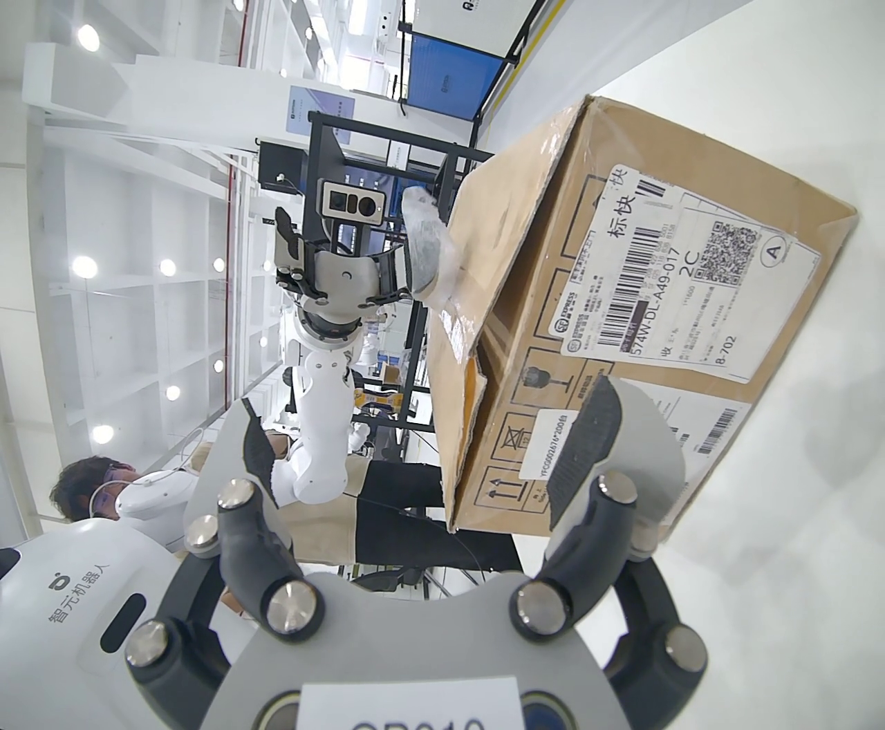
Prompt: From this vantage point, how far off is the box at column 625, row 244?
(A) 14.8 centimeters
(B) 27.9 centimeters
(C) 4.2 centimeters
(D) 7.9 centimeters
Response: (A)

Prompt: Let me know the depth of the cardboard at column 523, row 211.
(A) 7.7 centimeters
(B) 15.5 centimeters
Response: (B)

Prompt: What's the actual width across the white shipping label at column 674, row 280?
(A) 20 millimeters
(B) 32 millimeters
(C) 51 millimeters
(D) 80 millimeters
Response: (D)

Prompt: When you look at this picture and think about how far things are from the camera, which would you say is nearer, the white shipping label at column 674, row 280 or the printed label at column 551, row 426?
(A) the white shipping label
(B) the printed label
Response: (A)

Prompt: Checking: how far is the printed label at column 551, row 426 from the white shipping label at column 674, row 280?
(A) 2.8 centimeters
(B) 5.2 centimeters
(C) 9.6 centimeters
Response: (C)

